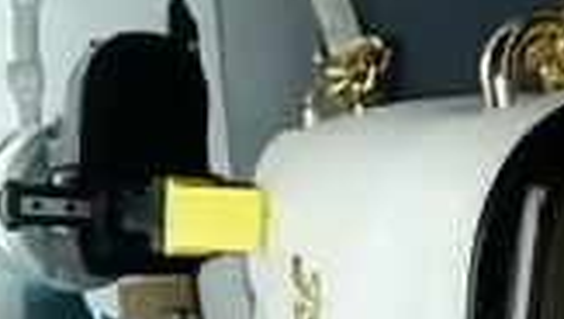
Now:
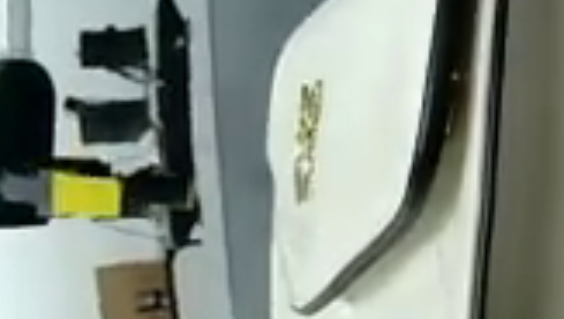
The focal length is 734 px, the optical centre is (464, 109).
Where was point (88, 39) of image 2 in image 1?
[98, 49]
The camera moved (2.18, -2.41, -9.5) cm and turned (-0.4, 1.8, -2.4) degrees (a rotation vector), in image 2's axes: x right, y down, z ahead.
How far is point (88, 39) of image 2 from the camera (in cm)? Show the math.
In image 1: (98, 49)
Lens distortion: too large to triangulate
Depth ≈ 201.7 cm
